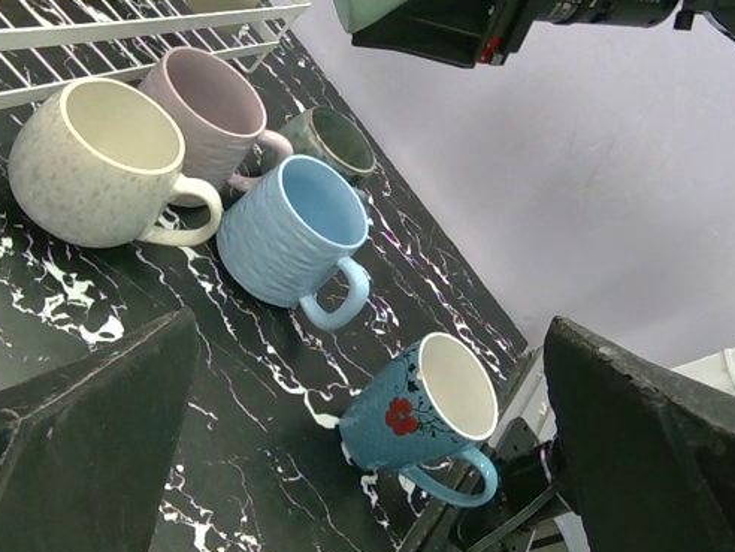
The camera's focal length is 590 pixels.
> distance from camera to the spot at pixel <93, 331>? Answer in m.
0.366
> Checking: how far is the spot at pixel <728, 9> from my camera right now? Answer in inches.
13.0
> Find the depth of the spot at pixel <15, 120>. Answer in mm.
410
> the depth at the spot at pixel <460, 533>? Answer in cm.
48.5
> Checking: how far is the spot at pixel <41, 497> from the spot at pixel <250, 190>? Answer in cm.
39.9
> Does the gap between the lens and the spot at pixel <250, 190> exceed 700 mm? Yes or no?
no
